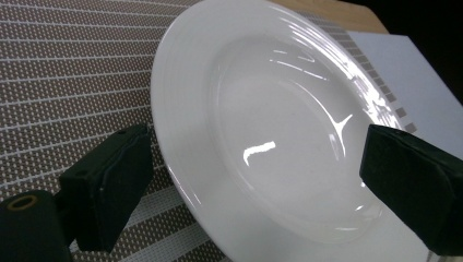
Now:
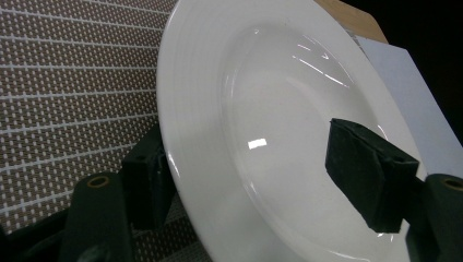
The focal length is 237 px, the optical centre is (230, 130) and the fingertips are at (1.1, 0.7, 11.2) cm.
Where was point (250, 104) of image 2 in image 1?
[237, 107]
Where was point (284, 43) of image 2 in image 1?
[264, 50]
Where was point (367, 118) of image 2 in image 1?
[355, 108]
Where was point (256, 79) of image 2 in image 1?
[240, 84]
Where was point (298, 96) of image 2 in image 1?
[283, 95]
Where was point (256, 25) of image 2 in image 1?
[236, 40]
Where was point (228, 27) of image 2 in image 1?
[210, 45]
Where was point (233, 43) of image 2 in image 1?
[214, 57]
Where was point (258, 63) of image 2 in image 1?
[241, 71]
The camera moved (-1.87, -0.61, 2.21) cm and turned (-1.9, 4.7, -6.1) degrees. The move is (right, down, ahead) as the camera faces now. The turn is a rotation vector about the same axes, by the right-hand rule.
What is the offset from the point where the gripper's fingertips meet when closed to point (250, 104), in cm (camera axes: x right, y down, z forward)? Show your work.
Same point in image 1: (237, 107)
Lens distortion: small
Corrected for the turn = (237, 107) rotated by (1.9, -4.7, 6.1) degrees = (220, 99)
Parallax in x = 220 - 250 = -30 px
Pixels from centre = 220 - 230 = -10 px
Depth = (focal length * move right - pixels from centre * move ahead) / parallax = (237 * (-1.87) - (-10) * 2.21) / (-30) = (-443.19 - (-22.1)) / (-30) = -421.09 / (-30) = 14.0 cm
Right of the camera = (x - centre x) * depth / focal length = (250 - 230) * 14.0 / 237 = 1.2 cm
Down from the camera = (y - centre y) * depth / focal length = (104 - 130) * 14.0 / 237 = -1.5 cm
From the fingertips = (right, down, depth) - fingertips = (1.2, -1.5, 14.0) - (1.1, 0.7, 11.2) = (0.1, -2.2, 2.8) cm
Between the fingers? no
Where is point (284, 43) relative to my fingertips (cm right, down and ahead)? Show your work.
Same point in image 1: (264, 50)
Lens distortion: small
Corrected for the turn = (264, 50) rotated by (1.9, -4.7, 6.1) degrees = (253, 45)
Parallax in x = 253 - 284 = -31 px
Pixels from centre = 253 - 230 = 23 px
Depth = (focal length * move right - pixels from centre * move ahead) / parallax = (237 * (-1.87) - 23 * 2.21) / (-31) = (-443.19 - 50.83) / (-31) = -494.02 / (-31) = 15.9 cm
Right of the camera = (x - centre x) * depth / focal length = (284 - 230) * 15.9 / 237 = 3.6 cm
Down from the camera = (y - centre y) * depth / focal length = (43 - 130) * 15.9 / 237 = -5.8 cm
From the fingertips = (right, down, depth) - fingertips = (3.6, -5.8, 15.9) - (1.1, 0.7, 11.2) = (2.5, -6.5, 4.7) cm
Between the fingers? no
